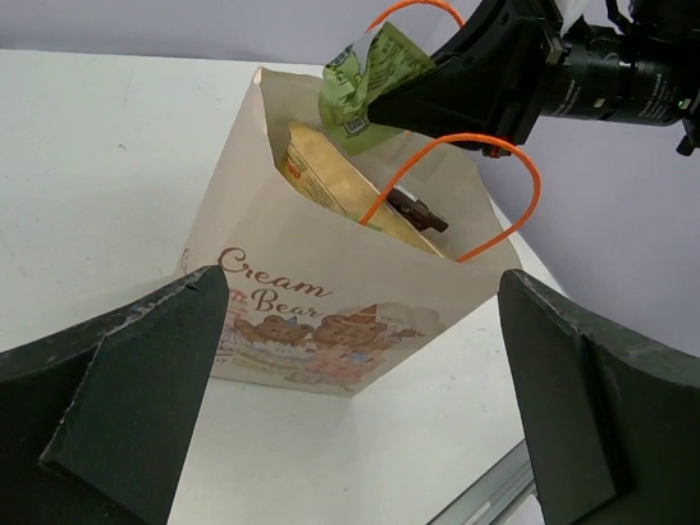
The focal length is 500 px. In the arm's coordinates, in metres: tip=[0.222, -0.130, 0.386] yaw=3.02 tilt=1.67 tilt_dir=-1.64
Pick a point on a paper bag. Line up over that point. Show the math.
Paper bag: pixel (311, 295)
Where the gripper would land: below the picture
Gap right in the picture ~ 0.049 m
Gap up in the picture ~ 0.136 m
Picture right, in the arm's axes = (cos(yaw), sin(yaw)) = (cos(3.02), sin(3.02)) = (-0.993, 0.121)
Picture up, in the arm's axes = (-sin(yaw), cos(yaw)) = (-0.121, -0.993)
Move = gap right * picture right + gap up * picture up = 0.049 * (-0.993, 0.121) + 0.136 * (-0.121, -0.993) = (-0.065, -0.129) m
Goal = tip + move = (0.222, -0.130) + (-0.065, -0.129) = (0.157, -0.259) m
Length of the move = sqrt((-0.065)**2 + (-0.129)**2) = 0.144 m
Already lined up (within 0.02 m)? 0.144 >= 0.02, so no
